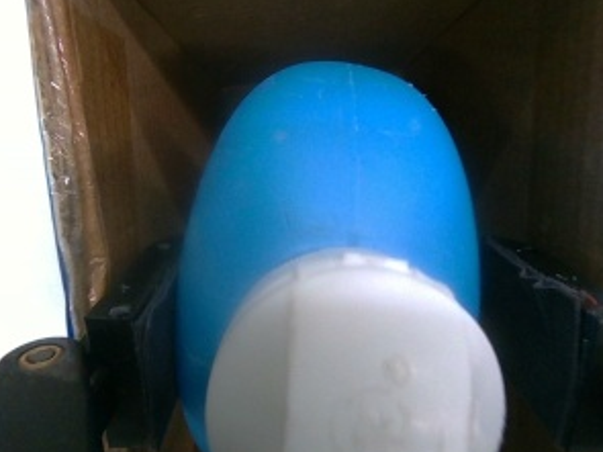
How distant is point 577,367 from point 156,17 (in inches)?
4.58

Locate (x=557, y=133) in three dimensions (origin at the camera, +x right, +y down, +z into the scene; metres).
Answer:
(0.046, -0.016, 0.080)

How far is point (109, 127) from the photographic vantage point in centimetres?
8.6

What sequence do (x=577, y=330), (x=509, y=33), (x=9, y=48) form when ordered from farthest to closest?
(x=9, y=48), (x=509, y=33), (x=577, y=330)

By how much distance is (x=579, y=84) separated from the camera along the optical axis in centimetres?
8.6

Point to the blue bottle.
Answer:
(332, 193)

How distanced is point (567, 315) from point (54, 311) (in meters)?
0.262

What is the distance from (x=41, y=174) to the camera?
0.792 ft

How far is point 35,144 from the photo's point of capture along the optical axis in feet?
0.784

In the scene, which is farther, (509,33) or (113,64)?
(509,33)

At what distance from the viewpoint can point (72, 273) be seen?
66mm

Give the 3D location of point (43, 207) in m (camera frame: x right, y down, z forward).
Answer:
(-0.143, -0.010, 0.243)

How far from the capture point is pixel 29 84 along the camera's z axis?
236 mm

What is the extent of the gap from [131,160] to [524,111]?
7.7 centimetres

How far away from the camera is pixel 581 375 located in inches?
2.62

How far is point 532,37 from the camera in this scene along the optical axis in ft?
0.332

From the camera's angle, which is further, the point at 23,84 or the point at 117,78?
the point at 23,84

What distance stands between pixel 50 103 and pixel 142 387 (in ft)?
0.156
